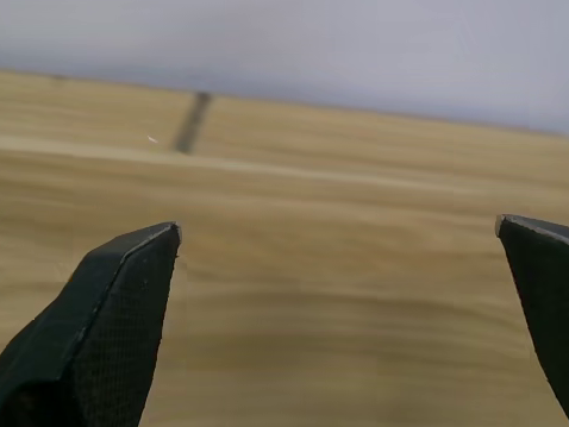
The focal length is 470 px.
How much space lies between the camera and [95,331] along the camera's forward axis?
64mm

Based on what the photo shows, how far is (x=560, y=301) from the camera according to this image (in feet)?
0.254

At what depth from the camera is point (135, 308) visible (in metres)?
0.076

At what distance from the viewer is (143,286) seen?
0.263ft

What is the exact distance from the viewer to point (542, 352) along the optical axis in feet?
0.281

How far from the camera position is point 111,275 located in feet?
0.234

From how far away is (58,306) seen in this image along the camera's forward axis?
0.069 metres

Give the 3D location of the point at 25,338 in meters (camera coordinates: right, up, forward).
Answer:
(-0.036, -0.017, 0.066)

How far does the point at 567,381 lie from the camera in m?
0.076

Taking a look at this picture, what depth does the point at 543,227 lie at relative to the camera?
0.288 ft
